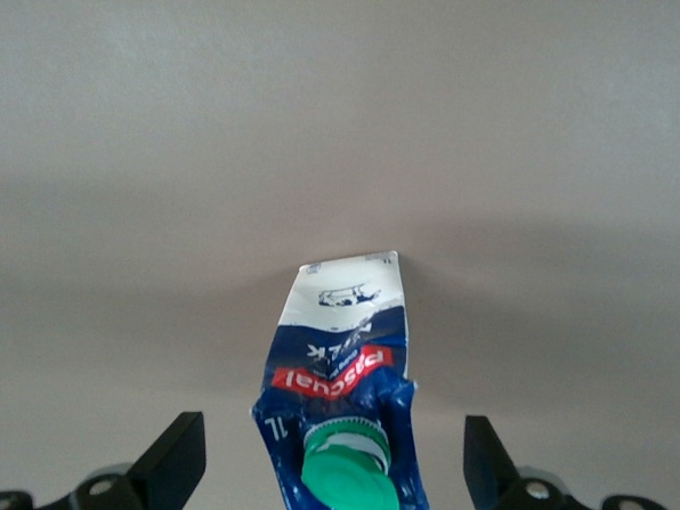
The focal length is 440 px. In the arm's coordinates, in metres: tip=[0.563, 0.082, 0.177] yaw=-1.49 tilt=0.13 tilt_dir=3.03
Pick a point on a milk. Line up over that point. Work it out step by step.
Milk: pixel (343, 345)
Spot straight below the gripper: (338, 426)
Offset right in the image ≈ -0.001 m
Offset up in the image ≈ 0.010 m
Image right, in the arm's axes = (cos(yaw), sin(yaw)) = (cos(-1.49), sin(-1.49)) = (0.081, -0.997)
Image up, in the arm's axes = (-sin(yaw), cos(yaw)) = (0.997, 0.081)
Move = offset right · image right + offset up · image up = -0.001 · (0.081, -0.997) + 0.010 · (0.997, 0.081) = (0.010, 0.002) m
Target = tip + move = (0.563, 0.082) + (0.010, 0.002) = (0.573, 0.084) m
Length of the move = √(0.010² + 0.002²) = 0.010 m
Lined up before moving (within 0.02 m)? 0.010 < 0.02, so yes
